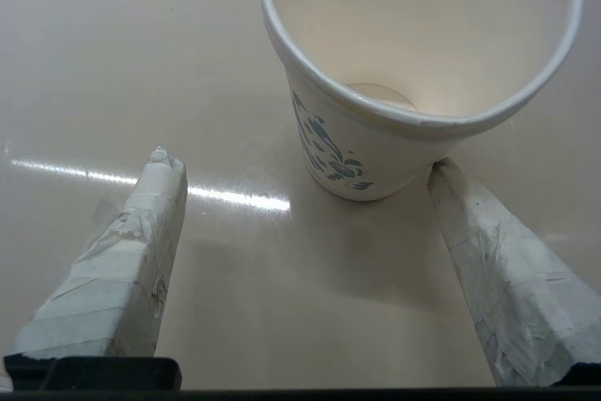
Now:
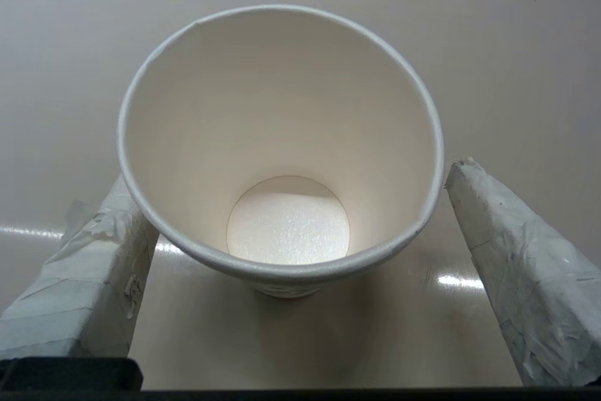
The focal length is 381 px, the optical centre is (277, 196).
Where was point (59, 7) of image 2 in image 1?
out of view
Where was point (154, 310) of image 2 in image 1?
[265, 170]
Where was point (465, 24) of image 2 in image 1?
out of view
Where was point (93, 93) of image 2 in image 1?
out of view
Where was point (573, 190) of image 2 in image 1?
out of view
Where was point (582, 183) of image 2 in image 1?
out of view
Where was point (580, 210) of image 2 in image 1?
out of view
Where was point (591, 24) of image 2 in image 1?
out of view
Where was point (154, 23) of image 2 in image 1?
out of view
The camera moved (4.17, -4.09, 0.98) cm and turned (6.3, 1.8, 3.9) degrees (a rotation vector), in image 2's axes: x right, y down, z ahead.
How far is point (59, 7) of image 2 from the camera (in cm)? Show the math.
Match in image 1: out of view, so can't triangulate
Depth by eye: about 25.2 cm
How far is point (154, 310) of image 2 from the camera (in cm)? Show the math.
Match in image 1: (265, 170)
Lens distortion: small
Corrected for the turn = (265, 170) rotated by (-6.3, -1.8, -3.9) degrees = (253, 213)
Parallax in x = 253 - 154 = 99 px
Pixels from centre = 253 - 277 = -24 px
Depth = (focal length * move right - pixels from centre * move ahead) / parallax = (381 * 4.17 - (-24) * 0.98) / 99 = (1588.77 - (-23.52)) / 99 = 1612.29 / 99 = 16.3 cm
